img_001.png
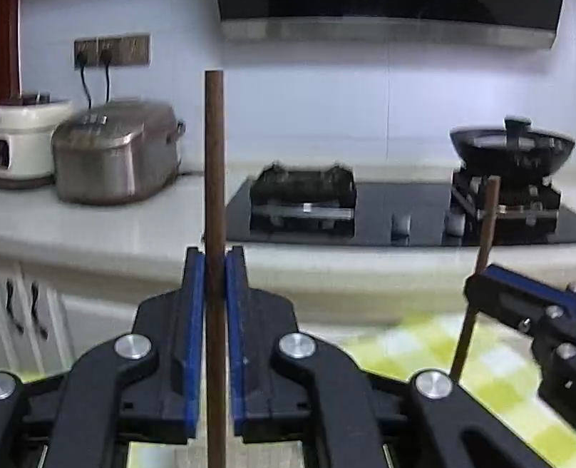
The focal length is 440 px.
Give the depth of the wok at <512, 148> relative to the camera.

77.3 cm

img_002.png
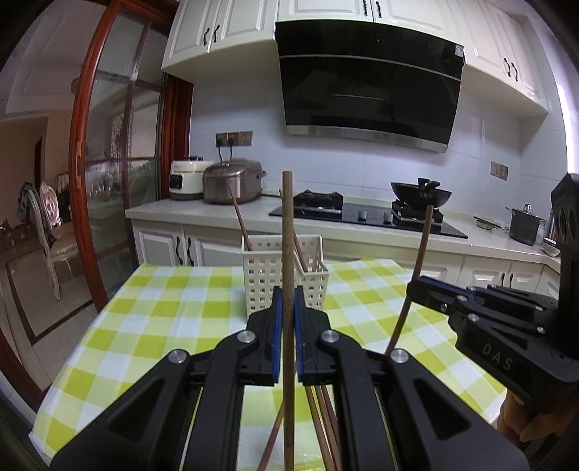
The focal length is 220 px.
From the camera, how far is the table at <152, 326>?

34.1 cm

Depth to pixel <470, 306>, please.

9.4 cm

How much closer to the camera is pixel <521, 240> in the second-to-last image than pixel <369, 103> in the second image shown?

16.7 cm

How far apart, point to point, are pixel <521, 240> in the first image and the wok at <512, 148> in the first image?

18.0 cm

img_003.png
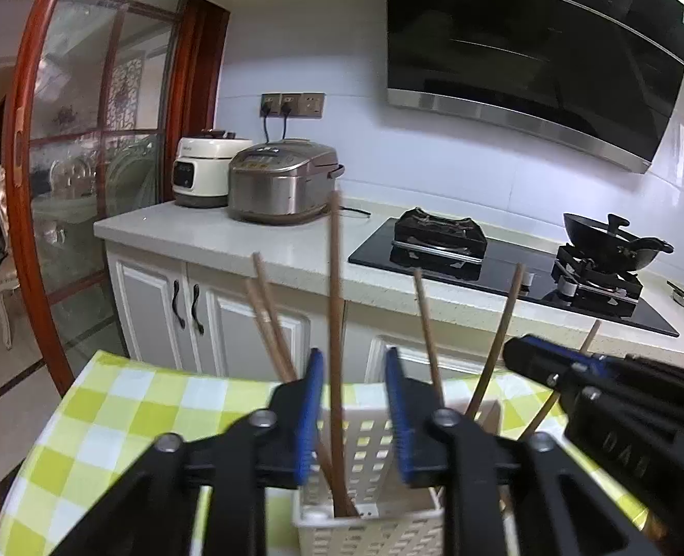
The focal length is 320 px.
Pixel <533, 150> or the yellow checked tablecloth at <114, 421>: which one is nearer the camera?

the yellow checked tablecloth at <114, 421>

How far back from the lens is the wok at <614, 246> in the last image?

52.1 cm

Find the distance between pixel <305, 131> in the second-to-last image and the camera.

110.2 cm

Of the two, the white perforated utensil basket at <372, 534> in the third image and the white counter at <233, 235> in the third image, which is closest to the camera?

the white perforated utensil basket

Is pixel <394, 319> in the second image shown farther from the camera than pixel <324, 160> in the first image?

no

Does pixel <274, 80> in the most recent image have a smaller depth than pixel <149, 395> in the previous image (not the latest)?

no

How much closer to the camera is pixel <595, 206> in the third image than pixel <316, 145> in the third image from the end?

38.1 cm

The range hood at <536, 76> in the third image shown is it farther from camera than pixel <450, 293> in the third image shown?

yes

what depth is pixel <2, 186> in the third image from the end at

99.0 cm

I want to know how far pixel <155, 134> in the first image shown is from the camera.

94.4 cm

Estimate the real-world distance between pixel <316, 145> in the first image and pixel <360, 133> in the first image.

12.5 cm

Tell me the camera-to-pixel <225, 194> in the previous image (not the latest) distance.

99.5 cm

